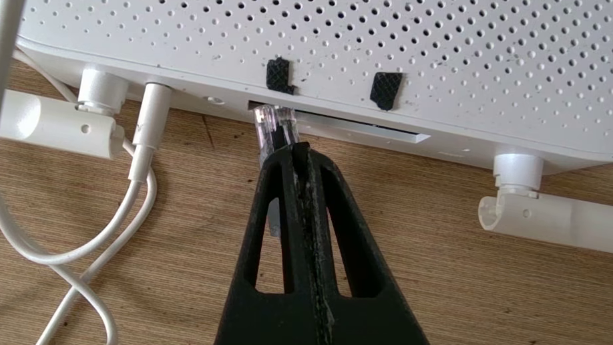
[INFO] the router located at (341, 24) camera depth (cm): 12.2
[INFO] closest between the point at (196, 58) and the point at (198, 237): point at (196, 58)
[INFO] depth order the point at (182, 99) vs the point at (547, 287) - farther: point at (547, 287)
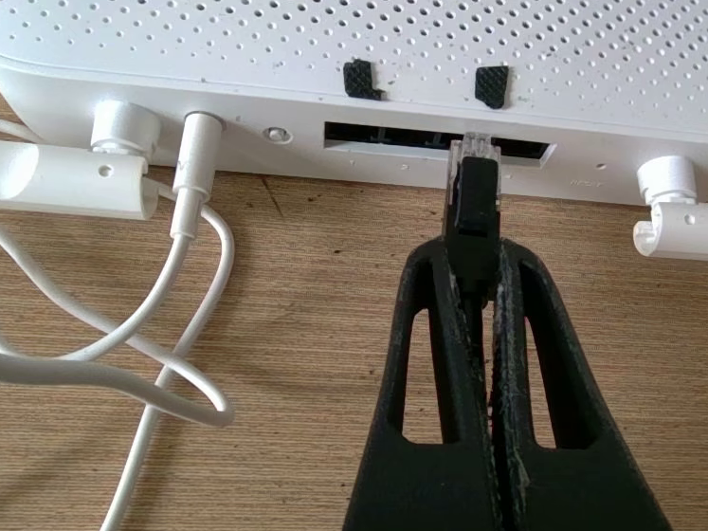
[INFO] the white router located at (380, 42) camera depth (cm): 13.9
[INFO] depth order the point at (379, 189) vs the point at (608, 91) - farther: point at (379, 189)
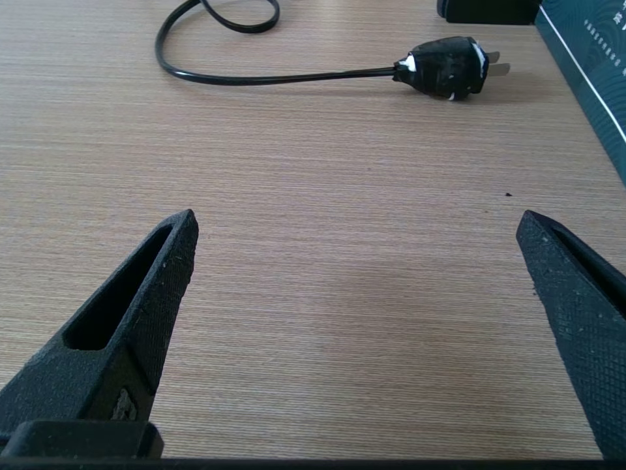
[INFO] the point at (424, 27) camera depth (cm): 28.4
[INFO] depth order the point at (457, 115) vs the point at (421, 333) - farther: point at (457, 115)
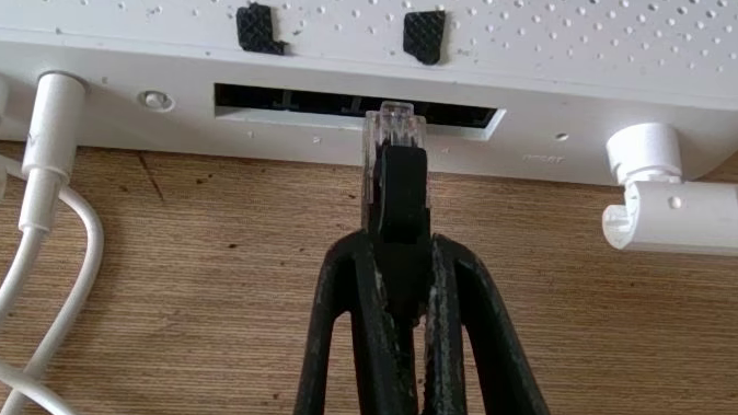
[INFO] the point at (727, 60) camera depth (cm): 14.3
[INFO] depth order the point at (115, 166) vs the point at (163, 58) - farther: point at (115, 166)
